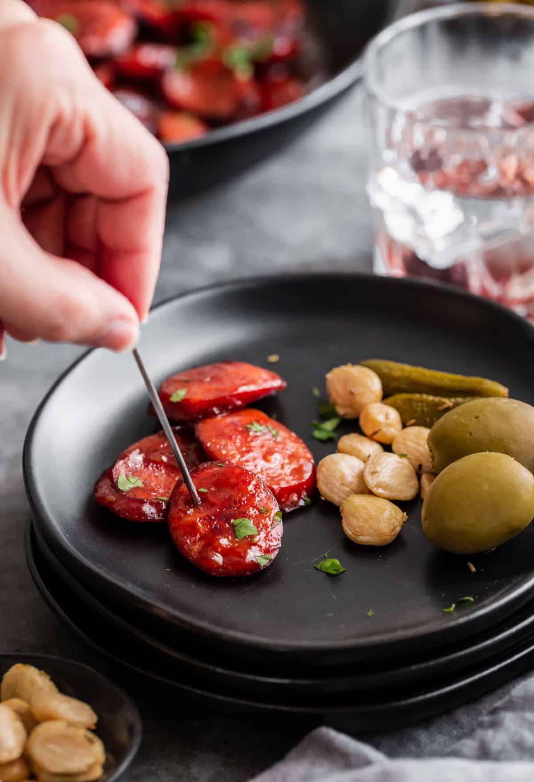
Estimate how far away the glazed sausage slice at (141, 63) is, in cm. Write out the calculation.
Endpoints: (114, 61), (176, 61)
Real size ≈ 2.6 cm
Size in the image = 176 - 114 = 62 px
Focal length ≈ 1910 px
Distance = focal length · real size / size in the image = 1910 · 2.6 / 62 = 80.1 cm
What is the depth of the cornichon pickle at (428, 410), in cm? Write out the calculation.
Endpoints: (383, 401), (474, 398)
Real size ≈ 2.9 cm
Size in the image = √((474 - 383)² + (401 - 398)²) = 91 px
Distance = focal length · real size / size in the image = 1910 · 2.9 / 91 = 60.9 cm
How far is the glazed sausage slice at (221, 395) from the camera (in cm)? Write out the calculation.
Endpoints: (164, 409), (280, 376)
Real size ≈ 3.8 cm
Size in the image = √((280 - 164)² + (409 - 376)²) = 121 px
Distance = focal length · real size / size in the image = 1910 · 3.8 / 121 = 60.0 cm
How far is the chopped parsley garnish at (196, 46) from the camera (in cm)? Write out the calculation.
Endpoints: (209, 22), (178, 67)
Real size ≈ 2.4 cm
Size in the image = √((209 - 178)² + (67 - 22)²) = 55 px
Distance = focal length · real size / size in the image = 1910 · 2.4 / 55 = 83.3 cm
